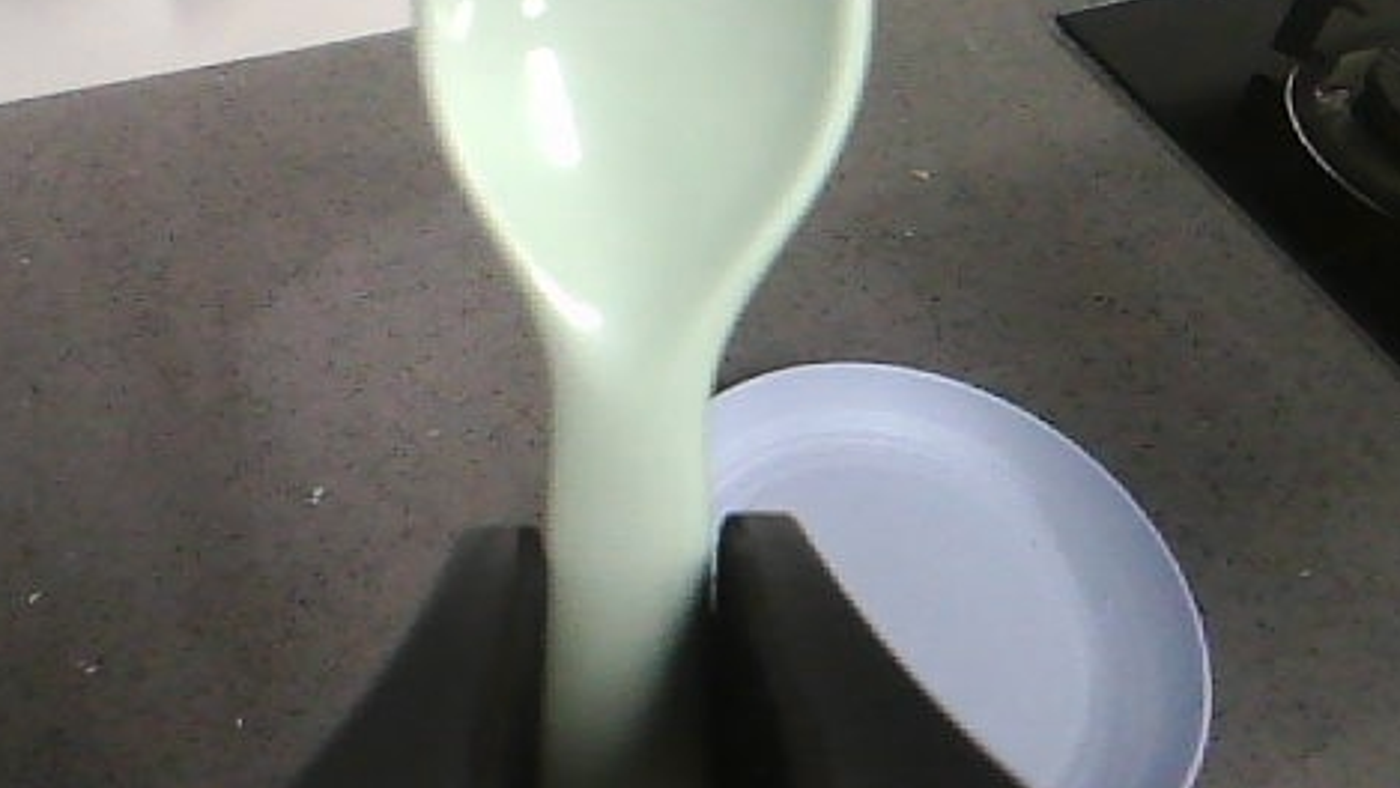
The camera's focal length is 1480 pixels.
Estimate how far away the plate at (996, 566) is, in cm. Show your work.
Real size ≈ 20.7 cm
Endpoints: (774, 374), (1205, 748)
Apparent size = sqrt((1205 - 774)^2 + (748 - 374)^2) = 571 px
Depth = focal length * real size / apparent size = 1480 * 20.7 / 571 = 53.7 cm
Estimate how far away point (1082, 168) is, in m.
0.775
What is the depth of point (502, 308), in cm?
66.0
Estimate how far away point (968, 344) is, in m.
0.680
